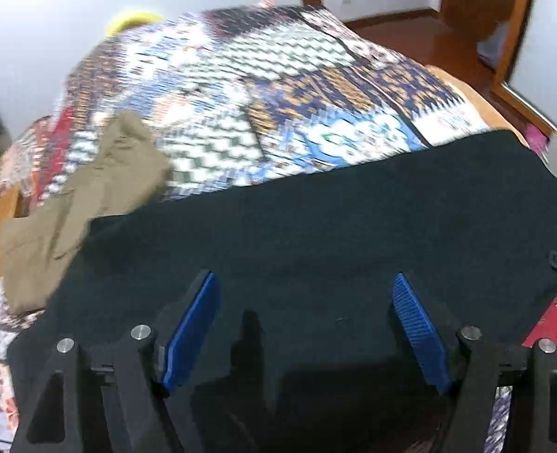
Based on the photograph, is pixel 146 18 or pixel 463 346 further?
pixel 146 18

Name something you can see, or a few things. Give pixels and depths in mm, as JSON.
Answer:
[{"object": "patterned bed cover", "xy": [259, 87], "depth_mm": 328}, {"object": "tan garment", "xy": [86, 203], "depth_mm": 282}, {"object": "black pants", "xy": [329, 236], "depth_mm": 182}]

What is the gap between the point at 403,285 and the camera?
9.6 centimetres

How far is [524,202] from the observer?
196 mm

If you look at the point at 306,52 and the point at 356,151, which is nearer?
the point at 356,151

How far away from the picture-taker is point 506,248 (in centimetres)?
17.1

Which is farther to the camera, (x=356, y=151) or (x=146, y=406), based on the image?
(x=356, y=151)

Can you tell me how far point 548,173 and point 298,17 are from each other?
0.52m

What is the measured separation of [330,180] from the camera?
211 mm

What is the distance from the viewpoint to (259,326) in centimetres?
15.8

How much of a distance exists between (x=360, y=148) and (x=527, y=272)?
0.20 meters

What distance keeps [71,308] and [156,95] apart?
291 mm

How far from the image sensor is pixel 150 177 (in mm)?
252

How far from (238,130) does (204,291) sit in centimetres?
25.0

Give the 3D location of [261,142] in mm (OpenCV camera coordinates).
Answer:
(-19, -87, 292)

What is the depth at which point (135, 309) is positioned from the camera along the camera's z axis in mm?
177

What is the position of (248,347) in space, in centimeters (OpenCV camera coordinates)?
(-1.8, 6.9, 15.2)

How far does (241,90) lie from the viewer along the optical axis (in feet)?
1.08
